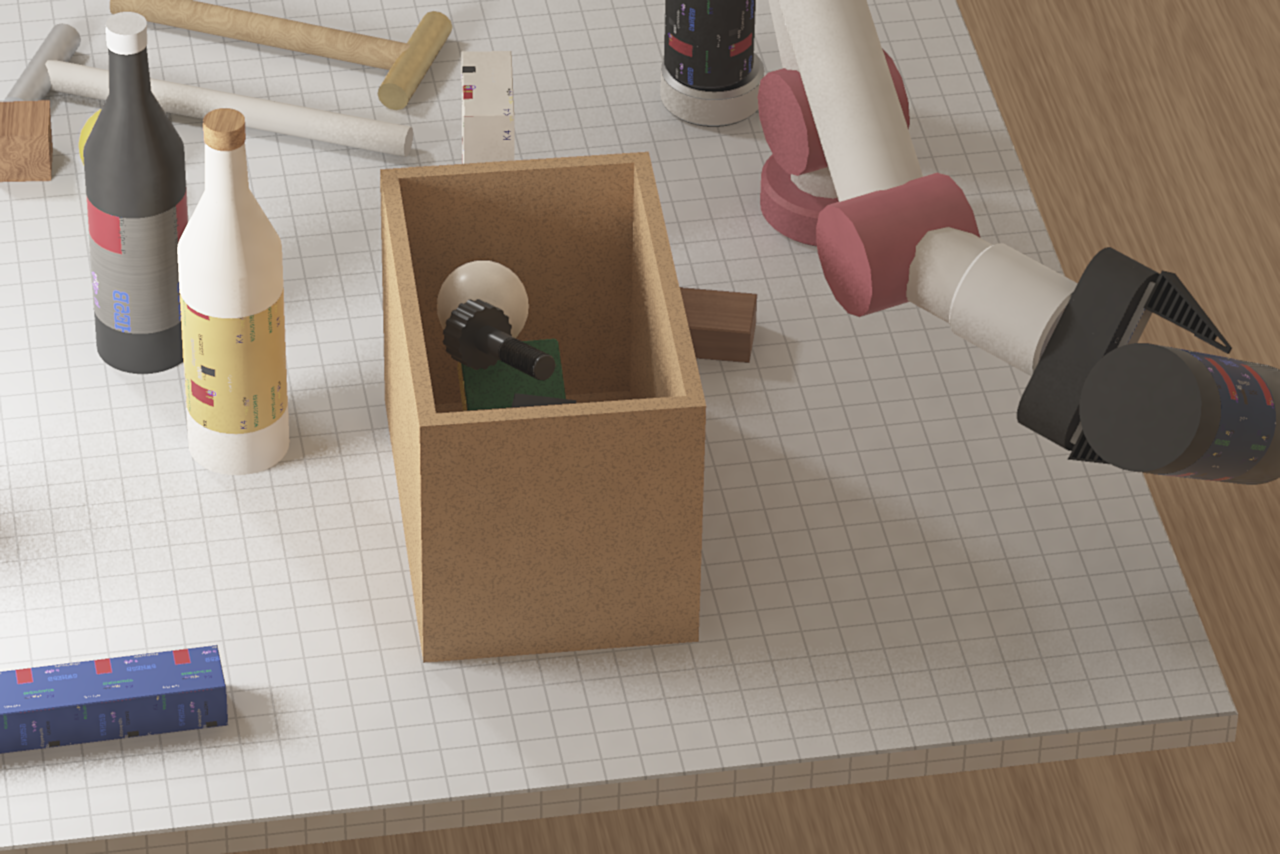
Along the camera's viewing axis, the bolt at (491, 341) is 3.55 m out.
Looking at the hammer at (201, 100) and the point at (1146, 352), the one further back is the hammer at (201, 100).
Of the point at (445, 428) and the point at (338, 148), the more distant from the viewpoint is the point at (338, 148).
